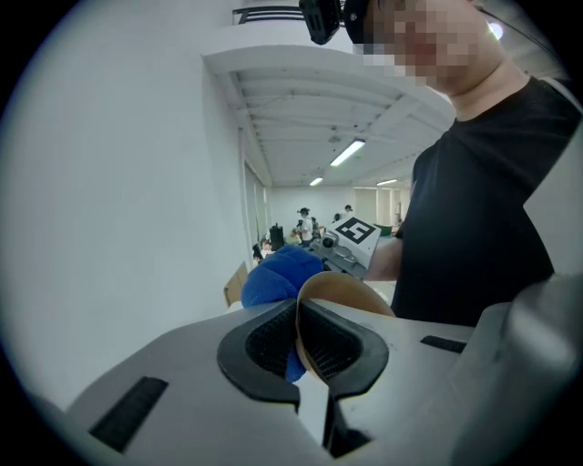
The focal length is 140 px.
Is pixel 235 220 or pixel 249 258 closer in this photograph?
pixel 235 220

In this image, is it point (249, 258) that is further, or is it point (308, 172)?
point (308, 172)

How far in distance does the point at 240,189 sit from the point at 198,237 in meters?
1.068

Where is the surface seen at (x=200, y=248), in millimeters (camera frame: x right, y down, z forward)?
(-559, 97, 722)

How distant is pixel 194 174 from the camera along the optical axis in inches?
26.23

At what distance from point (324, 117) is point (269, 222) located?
3.812 m

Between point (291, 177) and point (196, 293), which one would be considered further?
point (291, 177)

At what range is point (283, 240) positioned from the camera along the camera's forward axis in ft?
12.479

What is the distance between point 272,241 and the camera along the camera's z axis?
12.324 feet

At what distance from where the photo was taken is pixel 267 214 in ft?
16.033

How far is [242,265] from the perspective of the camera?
4.675ft

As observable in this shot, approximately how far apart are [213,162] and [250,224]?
195.4 centimetres

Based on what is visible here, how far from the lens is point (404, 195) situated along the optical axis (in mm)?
4722

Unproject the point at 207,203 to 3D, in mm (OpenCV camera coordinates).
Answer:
(-591, -191, 827)

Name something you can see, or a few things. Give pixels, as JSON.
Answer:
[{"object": "bowl", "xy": [341, 290]}]

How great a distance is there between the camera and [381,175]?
4235 millimetres

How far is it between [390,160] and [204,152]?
13.869 ft

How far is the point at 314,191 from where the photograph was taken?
500.7 centimetres
